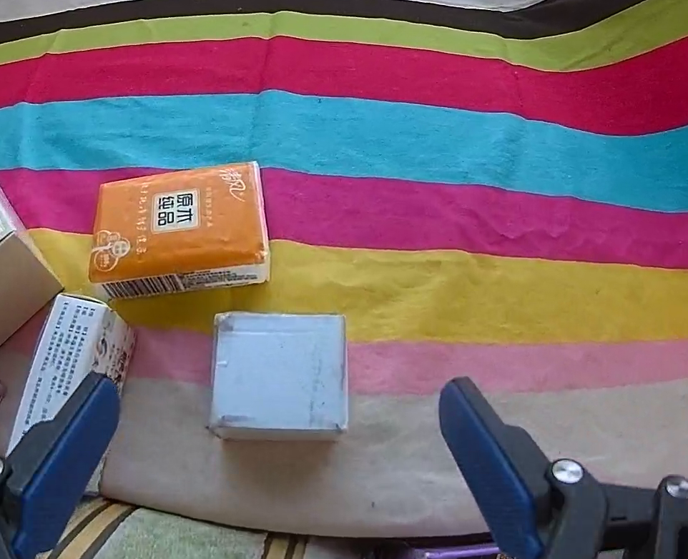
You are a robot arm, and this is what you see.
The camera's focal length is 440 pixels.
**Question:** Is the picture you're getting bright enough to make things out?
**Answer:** Yes, the scene is evenly lit and the objects are easy to make out.

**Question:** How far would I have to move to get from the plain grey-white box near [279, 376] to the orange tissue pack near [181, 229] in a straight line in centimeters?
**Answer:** Around 7.2 cm.

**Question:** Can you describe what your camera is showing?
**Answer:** An orange tissue pack and several boxes sit on a colourful striped cloth, with two dark blue-and-black gripper fingers at the lower edges.

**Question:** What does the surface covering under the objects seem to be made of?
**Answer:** It seems to be made of woven fabric.

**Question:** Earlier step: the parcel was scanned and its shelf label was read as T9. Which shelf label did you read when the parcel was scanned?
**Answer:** Shelf label T9

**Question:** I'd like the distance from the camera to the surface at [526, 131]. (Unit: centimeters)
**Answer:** Somewhere near 25.1 cm.

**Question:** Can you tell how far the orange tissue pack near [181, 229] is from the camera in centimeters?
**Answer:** That's 16.4 cm.

